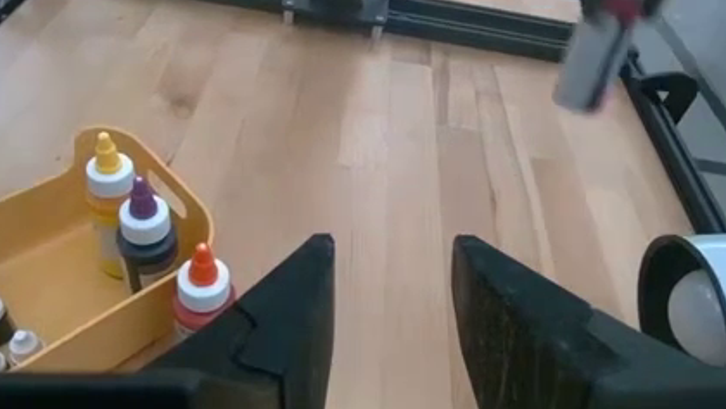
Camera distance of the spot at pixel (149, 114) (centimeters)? 51.1
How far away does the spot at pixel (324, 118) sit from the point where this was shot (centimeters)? 55.1
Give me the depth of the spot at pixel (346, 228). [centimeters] 45.7
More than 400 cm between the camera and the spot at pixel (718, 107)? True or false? false
